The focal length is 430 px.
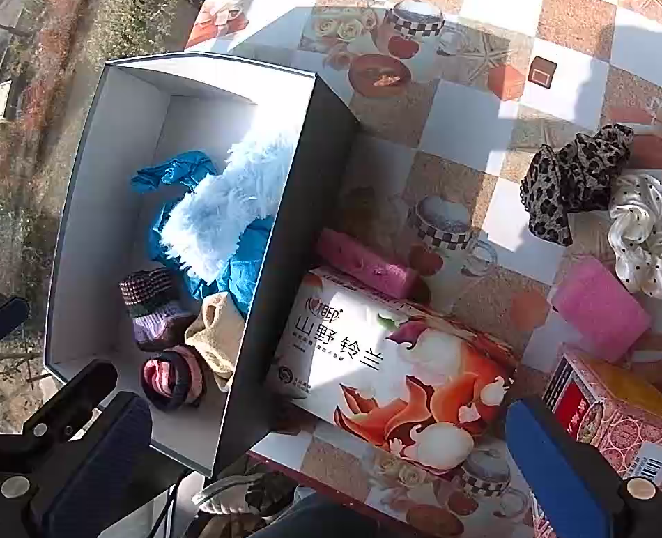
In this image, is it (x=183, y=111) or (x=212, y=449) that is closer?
(x=212, y=449)

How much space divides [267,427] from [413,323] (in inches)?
6.75

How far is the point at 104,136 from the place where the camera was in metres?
0.329

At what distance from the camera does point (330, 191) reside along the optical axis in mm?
324

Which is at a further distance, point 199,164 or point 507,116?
point 199,164

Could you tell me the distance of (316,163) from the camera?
0.923 feet

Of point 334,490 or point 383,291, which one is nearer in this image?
point 383,291

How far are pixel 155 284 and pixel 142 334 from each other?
0.050 m

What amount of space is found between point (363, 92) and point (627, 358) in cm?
30.1

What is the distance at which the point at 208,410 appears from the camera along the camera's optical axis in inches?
14.50

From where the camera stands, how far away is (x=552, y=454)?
8.1 centimetres

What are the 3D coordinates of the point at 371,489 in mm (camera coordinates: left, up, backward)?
(-35, -191, -338)

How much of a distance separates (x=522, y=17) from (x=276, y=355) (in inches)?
13.09

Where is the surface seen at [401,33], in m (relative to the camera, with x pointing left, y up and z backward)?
(-0.060, 0.198, -0.320)

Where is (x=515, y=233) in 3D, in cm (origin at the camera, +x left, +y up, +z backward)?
(-13.7, 2.6, -29.9)

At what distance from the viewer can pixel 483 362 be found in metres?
0.249

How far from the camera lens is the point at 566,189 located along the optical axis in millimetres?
233

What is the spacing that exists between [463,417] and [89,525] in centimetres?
22.9

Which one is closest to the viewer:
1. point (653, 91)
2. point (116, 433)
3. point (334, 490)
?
point (116, 433)

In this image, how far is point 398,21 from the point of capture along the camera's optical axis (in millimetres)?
320

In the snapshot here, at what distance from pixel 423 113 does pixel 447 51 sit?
0.059 metres

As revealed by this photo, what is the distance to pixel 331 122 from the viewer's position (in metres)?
0.282

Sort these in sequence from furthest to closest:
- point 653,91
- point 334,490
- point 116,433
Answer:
point 334,490 > point 653,91 > point 116,433
